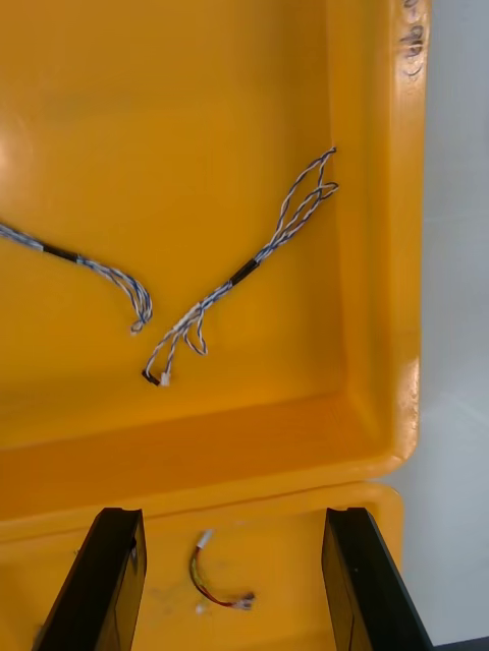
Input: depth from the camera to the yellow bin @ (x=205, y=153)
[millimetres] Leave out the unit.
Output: 223
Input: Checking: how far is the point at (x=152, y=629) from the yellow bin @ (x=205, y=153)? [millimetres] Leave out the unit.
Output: 408
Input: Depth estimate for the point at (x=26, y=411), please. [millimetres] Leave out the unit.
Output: 274
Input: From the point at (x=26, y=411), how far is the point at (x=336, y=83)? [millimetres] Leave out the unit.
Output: 280
